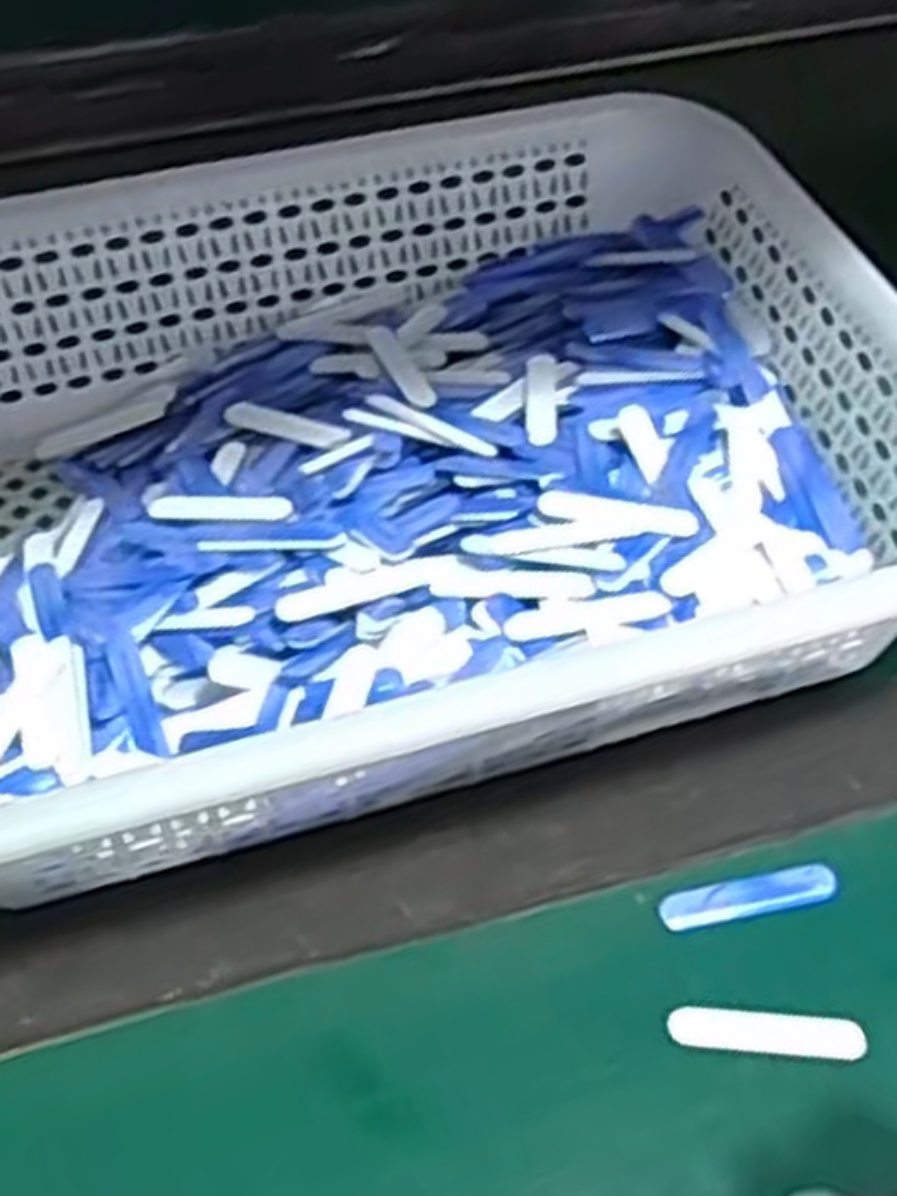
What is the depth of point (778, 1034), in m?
0.368
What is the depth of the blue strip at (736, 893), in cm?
39.4
